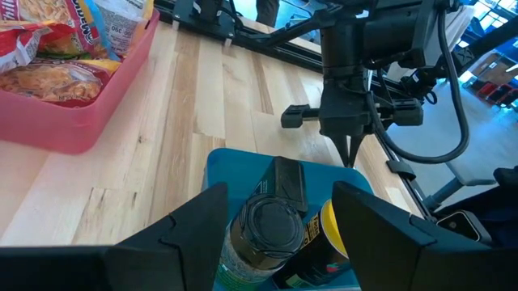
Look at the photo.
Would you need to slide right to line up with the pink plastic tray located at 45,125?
No
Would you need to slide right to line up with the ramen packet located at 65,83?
No
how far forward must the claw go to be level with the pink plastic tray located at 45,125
11.8 cm
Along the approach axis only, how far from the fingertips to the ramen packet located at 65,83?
14.9 cm
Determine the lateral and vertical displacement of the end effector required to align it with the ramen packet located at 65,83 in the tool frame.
19.1 cm left, 2.9 cm up
